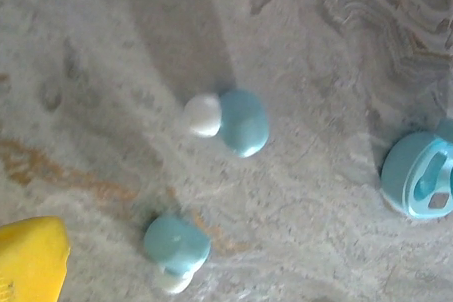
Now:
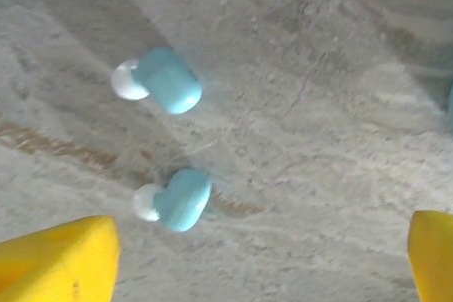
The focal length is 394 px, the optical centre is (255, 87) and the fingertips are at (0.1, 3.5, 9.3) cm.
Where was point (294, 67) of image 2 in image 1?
[314, 125]
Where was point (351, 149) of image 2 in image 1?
[324, 194]
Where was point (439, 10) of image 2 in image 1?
[395, 102]
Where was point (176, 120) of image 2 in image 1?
[213, 158]
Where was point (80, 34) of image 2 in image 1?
[156, 51]
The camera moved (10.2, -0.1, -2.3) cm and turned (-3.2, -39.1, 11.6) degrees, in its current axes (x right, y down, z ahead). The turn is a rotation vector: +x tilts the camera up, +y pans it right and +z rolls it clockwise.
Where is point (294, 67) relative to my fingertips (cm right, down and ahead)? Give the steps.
Match in image 1: (314, 125)
Lens distortion: small
With the camera's turn undone = (314, 125) rotated by (3.2, 39.1, -11.6) degrees = (692, 59)
Disparity in x = 692 - 294 = 398 px
Pixels from centre = 692 - 255 = 437 px
Depth = (focal length * move right - pixels from centre * move ahead) / disparity = (394 * 10.2 - 437 * (-2.3)) / 398 = (4018.8 - (-1005.1)) / 398 = 5023.9 / 398 = 12.6 cm
Right of the camera = (x - centre x) * depth / focal length = (294 - 255) * 12.6 / 394 = 1.2 cm
Down from the camera = (y - centre y) * depth / focal length = (67 - 87) * 12.6 / 394 = -0.6 cm
From the fingertips = (right, down, depth) - fingertips = (1.2, -0.6, 12.6) - (0.1, 3.5, 9.3) = (1.1, -4.1, 3.3) cm
Between the fingers? no
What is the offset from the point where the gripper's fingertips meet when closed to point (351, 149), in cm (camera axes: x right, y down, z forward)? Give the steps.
Match in image 1: (324, 194)
Lens distortion: small
With the camera's turn undone = (324, 194) rotated by (3.2, 39.1, -11.6) degrees = (737, 158)
Disparity in x = 737 - 351 = 386 px
Pixels from centre = 737 - 255 = 482 px
Depth = (focal length * move right - pixels from centre * move ahead) / disparity = (394 * 10.2 - 482 * (-2.3)) / 386 = (4018.8 - (-1108.6)) / 386 = 5127.4 / 386 = 13.3 cm
Right of the camera = (x - centre x) * depth / focal length = (351 - 255) * 13.3 / 394 = 3.2 cm
Down from the camera = (y - centre y) * depth / focal length = (149 - 87) * 13.3 / 394 = 2.1 cm
From the fingertips = (right, down, depth) - fingertips = (3.2, 2.1, 13.3) - (0.1, 3.5, 9.3) = (3.1, -1.4, 4.0) cm
Between the fingers? no
